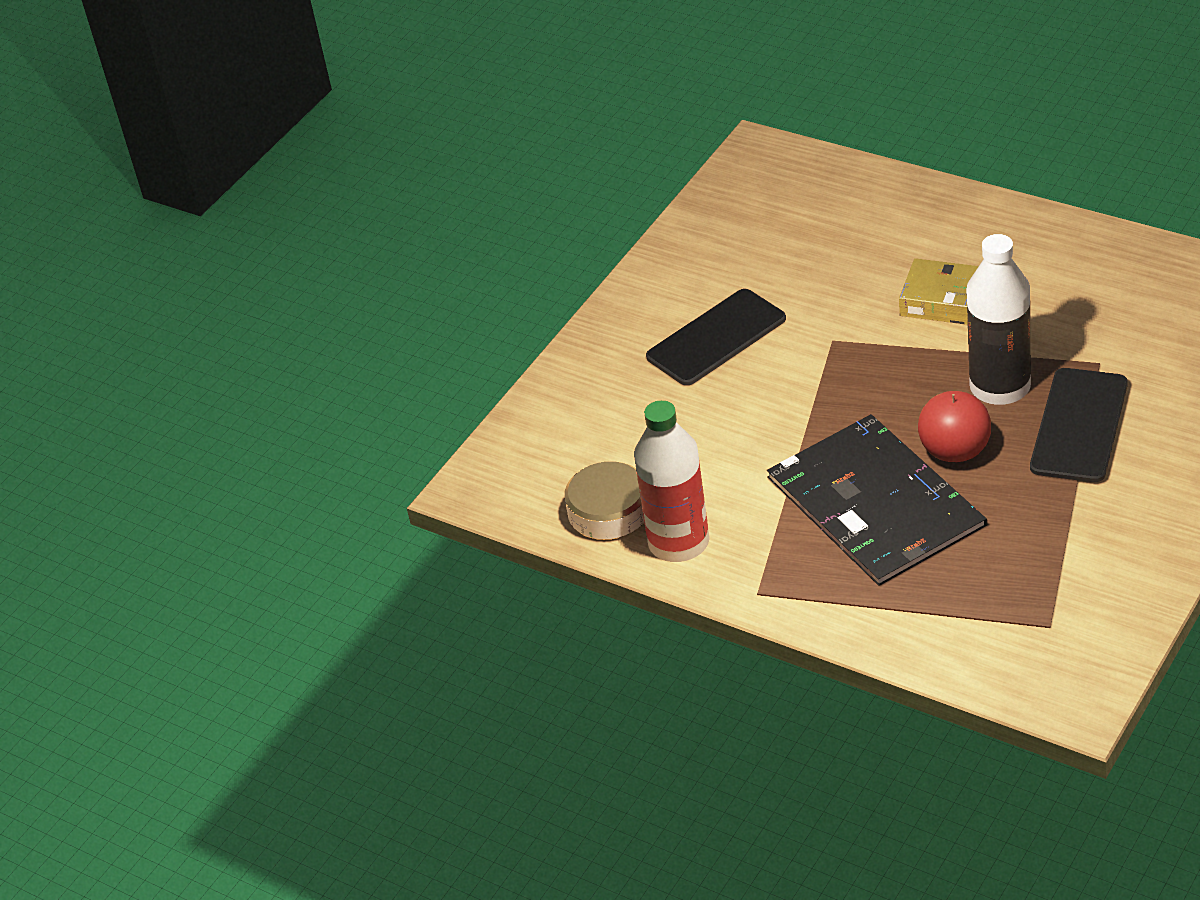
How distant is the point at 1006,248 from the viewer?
8.311 ft

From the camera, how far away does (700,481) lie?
8.203 ft

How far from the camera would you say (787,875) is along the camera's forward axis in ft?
10.443

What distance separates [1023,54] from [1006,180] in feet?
1.127

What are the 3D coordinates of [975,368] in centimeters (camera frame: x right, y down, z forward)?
(38.6, -8.4, 263.2)

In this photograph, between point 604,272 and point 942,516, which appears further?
point 604,272

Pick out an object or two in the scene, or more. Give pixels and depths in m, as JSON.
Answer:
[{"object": "book", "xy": [876, 499], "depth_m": 2.556}]

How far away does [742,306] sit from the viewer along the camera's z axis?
2799 mm

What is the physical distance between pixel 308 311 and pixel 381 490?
0.448 m

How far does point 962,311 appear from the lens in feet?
8.968

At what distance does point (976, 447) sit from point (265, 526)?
147.3cm

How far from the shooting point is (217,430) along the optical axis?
3.911 m

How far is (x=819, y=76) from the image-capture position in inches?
172.28

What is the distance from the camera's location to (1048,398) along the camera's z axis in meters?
2.634

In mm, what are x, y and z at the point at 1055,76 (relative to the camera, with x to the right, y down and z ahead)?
(764, -626, 4294)

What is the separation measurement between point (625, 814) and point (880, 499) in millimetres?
875

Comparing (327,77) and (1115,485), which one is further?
(327,77)
